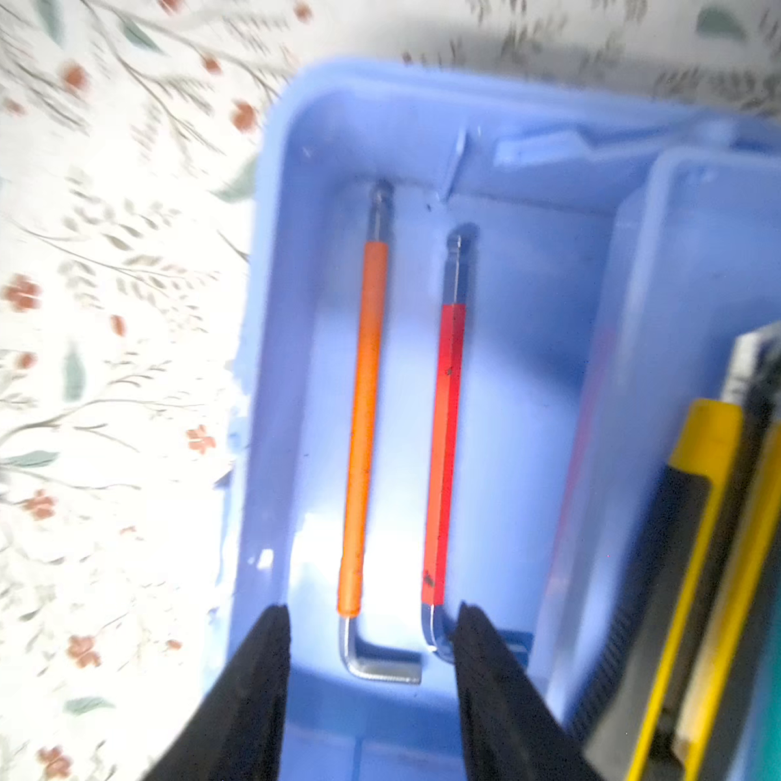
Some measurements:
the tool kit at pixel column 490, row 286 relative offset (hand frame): Right: 5.3 centimetres, then up: 3.6 centimetres, then forward: 12.7 centimetres
